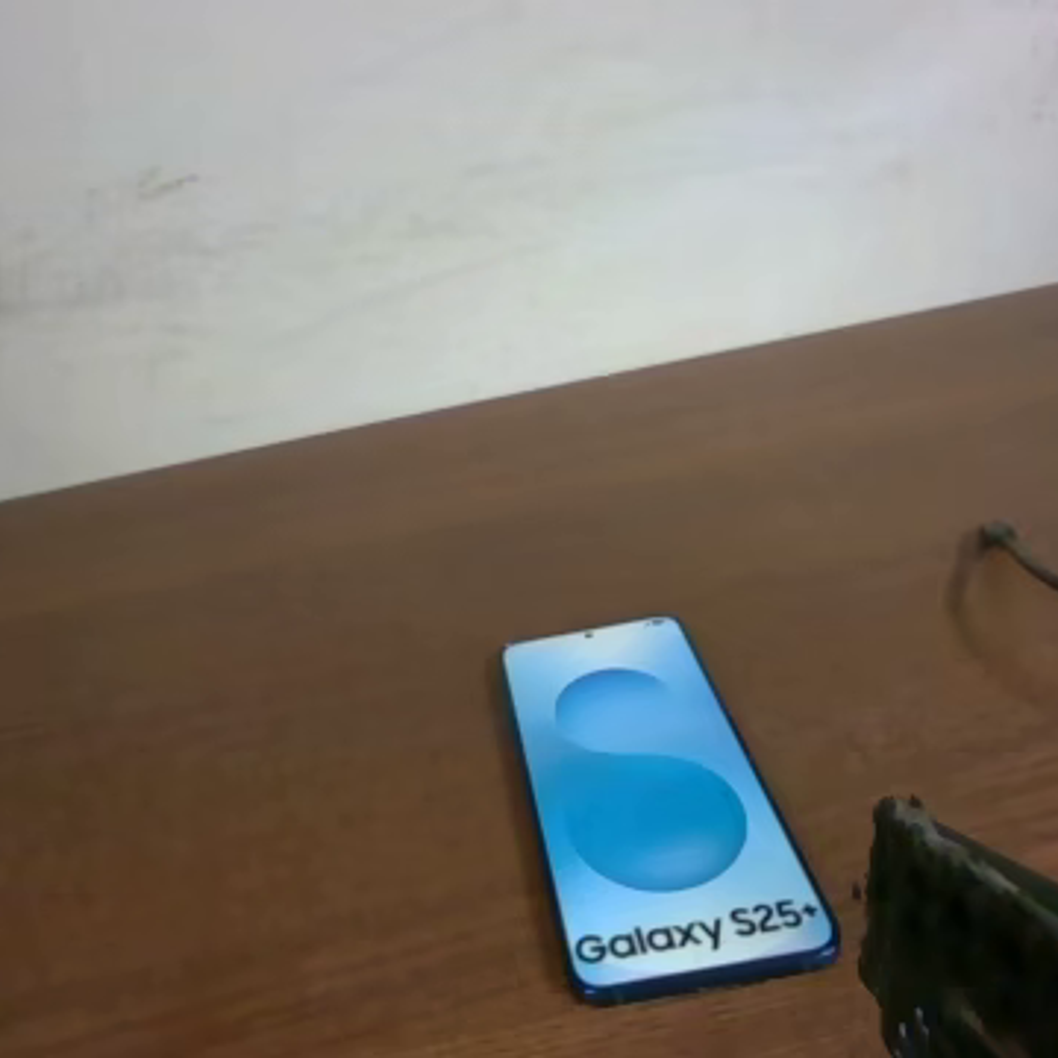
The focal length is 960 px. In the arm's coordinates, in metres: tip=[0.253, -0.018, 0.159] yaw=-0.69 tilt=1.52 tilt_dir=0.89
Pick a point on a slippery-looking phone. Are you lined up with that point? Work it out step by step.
Slippery-looking phone: pixel (692, 900)
Going straight down, the gripper lands: below the picture
Gap right in the picture ≈ 0.054 m
Gap up in the picture ≈ 0.124 m
Picture right, in the arm's axes = (cos(yaw), sin(yaw)) = (cos(-0.69), sin(-0.69)) = (0.771, -0.637)
Picture up, in the arm's axes = (-sin(yaw), cos(yaw)) = (0.637, 0.771)
Move = gap right × picture right + gap up × picture up = 0.054 × (0.771, -0.637) + 0.124 × (0.637, 0.771) = (0.121, 0.061) m
Target = tip + move = (0.253, -0.018) + (0.121, 0.061) = (0.374, 0.043) m
Distance to move = √(0.121² + 0.061²) = 0.136 m
Lined up (within 0.02 m)? 0.136 ≥ 0.02, so no
